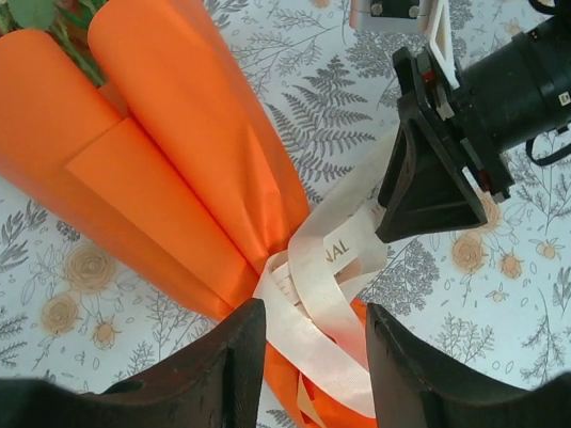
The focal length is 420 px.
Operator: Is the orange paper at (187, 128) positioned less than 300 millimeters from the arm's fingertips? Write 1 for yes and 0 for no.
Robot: 1
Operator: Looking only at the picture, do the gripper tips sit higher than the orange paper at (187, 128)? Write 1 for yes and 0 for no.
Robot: 0
